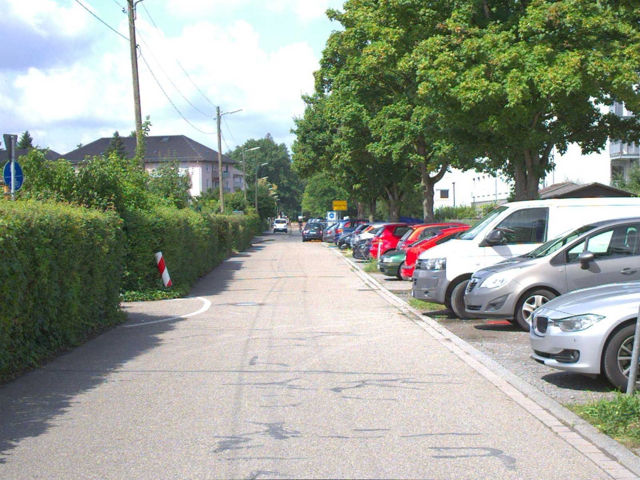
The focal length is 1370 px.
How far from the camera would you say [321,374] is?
1401 centimetres

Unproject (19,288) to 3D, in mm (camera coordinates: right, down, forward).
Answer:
(-2900, 469, 13237)

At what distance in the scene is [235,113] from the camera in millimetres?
72398

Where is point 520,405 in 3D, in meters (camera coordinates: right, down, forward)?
(1.70, 1.39, 11.64)

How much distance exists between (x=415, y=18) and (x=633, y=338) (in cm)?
1265

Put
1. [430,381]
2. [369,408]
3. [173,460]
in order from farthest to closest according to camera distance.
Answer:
[430,381] > [369,408] > [173,460]

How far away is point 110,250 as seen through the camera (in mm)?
18923

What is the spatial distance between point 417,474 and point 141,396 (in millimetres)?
4267

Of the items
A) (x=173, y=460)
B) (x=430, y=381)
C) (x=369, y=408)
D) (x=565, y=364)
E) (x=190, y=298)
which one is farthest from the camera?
(x=190, y=298)

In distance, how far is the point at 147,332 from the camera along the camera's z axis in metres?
19.4

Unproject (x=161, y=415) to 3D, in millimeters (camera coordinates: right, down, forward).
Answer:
(-1267, 1392, 10933)

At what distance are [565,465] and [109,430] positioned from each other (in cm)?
340

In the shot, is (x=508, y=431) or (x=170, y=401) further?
(x=170, y=401)

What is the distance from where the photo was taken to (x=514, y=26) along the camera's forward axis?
23465 mm

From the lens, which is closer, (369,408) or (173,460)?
(173,460)

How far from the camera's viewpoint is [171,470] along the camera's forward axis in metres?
8.54

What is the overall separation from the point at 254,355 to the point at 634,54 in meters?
9.43

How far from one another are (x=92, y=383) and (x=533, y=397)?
4.13 meters

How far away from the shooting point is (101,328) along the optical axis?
1903 cm

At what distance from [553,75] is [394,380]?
9.89m

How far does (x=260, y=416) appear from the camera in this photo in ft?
36.0

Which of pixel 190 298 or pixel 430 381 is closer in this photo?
pixel 430 381

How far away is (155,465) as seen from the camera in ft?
28.5
